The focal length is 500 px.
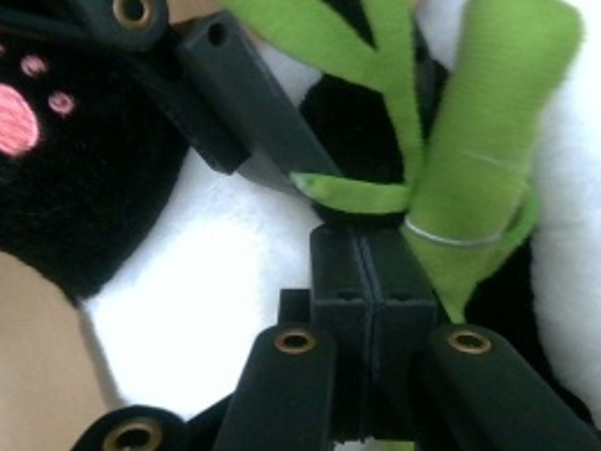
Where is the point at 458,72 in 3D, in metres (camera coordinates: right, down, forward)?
(0.024, -0.024, 0.078)

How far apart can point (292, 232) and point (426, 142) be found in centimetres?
3.2

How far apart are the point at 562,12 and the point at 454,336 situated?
4.7 cm

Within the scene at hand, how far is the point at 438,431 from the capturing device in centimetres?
6.2

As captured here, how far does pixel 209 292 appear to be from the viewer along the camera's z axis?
0.10 m

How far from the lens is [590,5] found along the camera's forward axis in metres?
0.10

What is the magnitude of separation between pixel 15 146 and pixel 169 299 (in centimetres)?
4.0

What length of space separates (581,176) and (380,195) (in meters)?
0.04

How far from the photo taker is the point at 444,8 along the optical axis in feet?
0.39

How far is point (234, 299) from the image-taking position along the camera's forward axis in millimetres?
101

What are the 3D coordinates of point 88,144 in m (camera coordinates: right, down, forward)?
(-0.036, -0.014, 0.086)

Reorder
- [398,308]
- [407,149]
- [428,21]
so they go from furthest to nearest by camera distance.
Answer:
[428,21]
[407,149]
[398,308]

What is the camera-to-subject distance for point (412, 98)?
88 mm

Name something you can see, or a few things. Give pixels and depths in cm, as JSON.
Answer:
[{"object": "bamboo stalk", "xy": [488, 146], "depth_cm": 7.8}]

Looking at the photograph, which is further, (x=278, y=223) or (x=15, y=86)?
(x=278, y=223)

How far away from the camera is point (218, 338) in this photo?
0.332 feet

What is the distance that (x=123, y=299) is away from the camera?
4.05 inches

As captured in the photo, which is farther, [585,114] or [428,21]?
[428,21]
